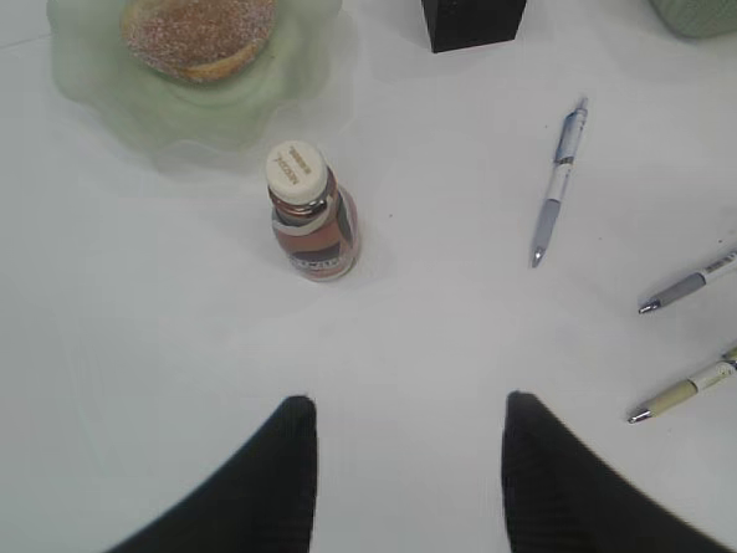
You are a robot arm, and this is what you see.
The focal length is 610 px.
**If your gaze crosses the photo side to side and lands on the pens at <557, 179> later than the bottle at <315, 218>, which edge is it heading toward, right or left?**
right

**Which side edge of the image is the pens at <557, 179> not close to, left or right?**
left

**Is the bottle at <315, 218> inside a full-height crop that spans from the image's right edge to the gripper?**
no

